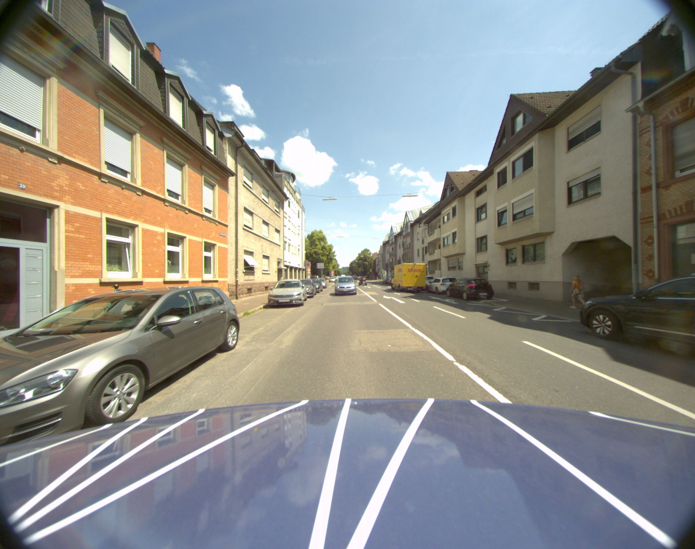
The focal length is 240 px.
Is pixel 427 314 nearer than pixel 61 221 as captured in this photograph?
No

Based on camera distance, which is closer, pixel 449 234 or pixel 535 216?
pixel 535 216

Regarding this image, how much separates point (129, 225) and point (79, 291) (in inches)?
103

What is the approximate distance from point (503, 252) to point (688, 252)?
9644 mm

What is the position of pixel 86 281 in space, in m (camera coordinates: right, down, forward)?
(-7.49, 0.11, 6.96)

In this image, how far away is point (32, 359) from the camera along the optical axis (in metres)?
2.58

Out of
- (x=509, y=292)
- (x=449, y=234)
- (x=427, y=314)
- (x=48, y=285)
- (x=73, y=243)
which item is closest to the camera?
(x=48, y=285)

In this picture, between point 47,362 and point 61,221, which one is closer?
point 47,362

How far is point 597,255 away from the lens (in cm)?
1272

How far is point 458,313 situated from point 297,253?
25.2m

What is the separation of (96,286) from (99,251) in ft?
3.42

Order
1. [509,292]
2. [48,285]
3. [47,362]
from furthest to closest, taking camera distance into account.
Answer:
1. [509,292]
2. [48,285]
3. [47,362]

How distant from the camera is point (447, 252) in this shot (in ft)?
91.3

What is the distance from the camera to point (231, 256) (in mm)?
14949

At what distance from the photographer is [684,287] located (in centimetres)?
817

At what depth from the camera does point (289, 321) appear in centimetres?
933

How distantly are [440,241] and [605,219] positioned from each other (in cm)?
2286

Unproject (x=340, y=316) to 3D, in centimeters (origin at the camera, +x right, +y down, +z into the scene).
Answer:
(-34, 161, 1006)

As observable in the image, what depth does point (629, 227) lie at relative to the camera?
379 inches

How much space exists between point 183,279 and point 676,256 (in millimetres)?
18676

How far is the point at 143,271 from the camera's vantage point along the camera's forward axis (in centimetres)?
881

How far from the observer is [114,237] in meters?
8.36

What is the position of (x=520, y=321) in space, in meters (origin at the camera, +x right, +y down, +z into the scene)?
(7.24, 1.84, 10.27)
